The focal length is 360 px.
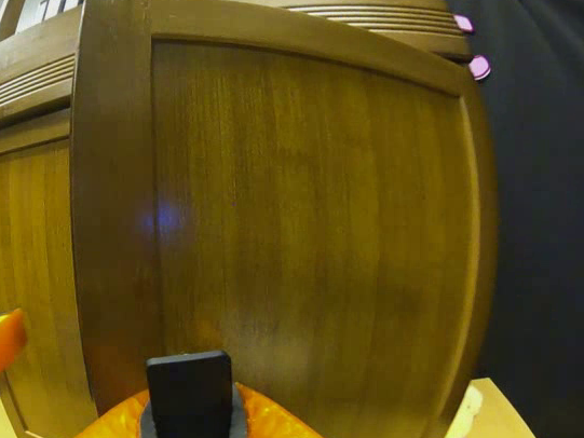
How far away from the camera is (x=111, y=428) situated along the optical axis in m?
0.080

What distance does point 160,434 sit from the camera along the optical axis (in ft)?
0.285

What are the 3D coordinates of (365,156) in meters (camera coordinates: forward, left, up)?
(0.168, -0.038, 0.034)

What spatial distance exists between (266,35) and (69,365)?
1.084ft

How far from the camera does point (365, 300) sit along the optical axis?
0.171 meters

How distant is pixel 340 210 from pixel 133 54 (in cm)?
12.0

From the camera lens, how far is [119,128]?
4.58 inches

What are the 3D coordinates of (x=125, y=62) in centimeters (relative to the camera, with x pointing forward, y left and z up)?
(11.6, 6.2, 7.5)

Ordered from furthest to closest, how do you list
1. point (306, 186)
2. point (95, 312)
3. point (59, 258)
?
point (59, 258)
point (306, 186)
point (95, 312)

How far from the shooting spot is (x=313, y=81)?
15.5 cm

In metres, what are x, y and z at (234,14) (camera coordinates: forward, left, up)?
(0.134, 0.018, 0.108)

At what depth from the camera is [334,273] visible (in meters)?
0.163

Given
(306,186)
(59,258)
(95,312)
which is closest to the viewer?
(95,312)

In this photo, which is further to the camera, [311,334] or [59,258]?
[59,258]

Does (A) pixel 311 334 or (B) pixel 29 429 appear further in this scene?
(B) pixel 29 429

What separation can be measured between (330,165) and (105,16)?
0.127m

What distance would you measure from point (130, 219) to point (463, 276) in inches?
7.46

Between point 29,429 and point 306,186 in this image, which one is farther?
point 29,429

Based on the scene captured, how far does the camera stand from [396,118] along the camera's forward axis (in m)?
0.175

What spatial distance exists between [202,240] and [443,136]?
0.499 feet

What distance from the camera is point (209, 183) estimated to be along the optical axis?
0.137 metres

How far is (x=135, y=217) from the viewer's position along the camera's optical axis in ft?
0.396

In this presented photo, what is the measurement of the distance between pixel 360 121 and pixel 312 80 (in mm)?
32
